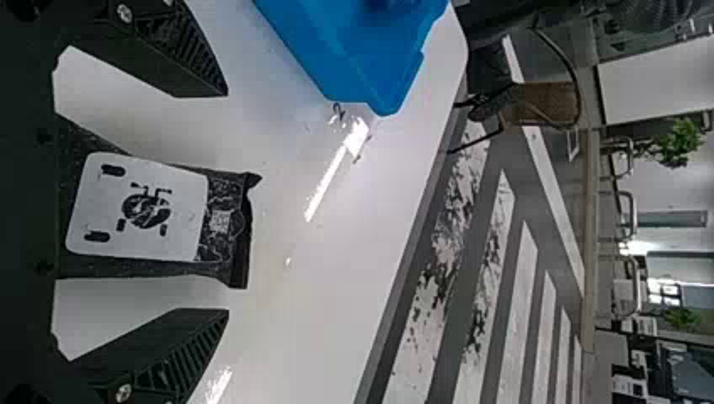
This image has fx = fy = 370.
the packet at (155,211) vs pixel (526,310), which is further away
Answer:
pixel (526,310)
I'd like the distance from the camera to pixel (226,66). (Unit: cm)
Answer:
30.2 centimetres
Compared with pixel (463,219), is pixel (410,327) closer to the camera?
Answer:
yep
Camera distance of pixel (531,165) (cm)?
Answer:
396.7 centimetres
Where along the depth axis is pixel (236,221), counting from the camera (cm)?
Answer:
23.9 centimetres
